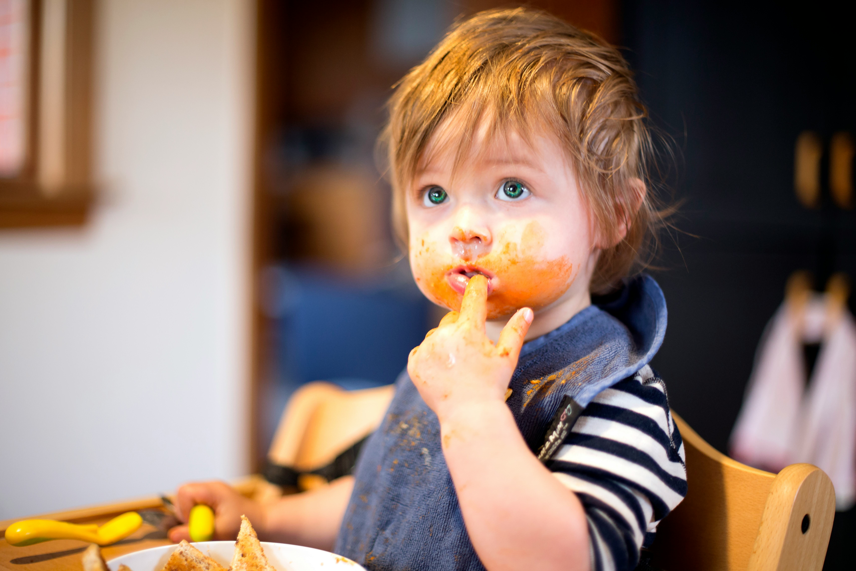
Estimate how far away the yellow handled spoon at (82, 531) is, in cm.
50.8
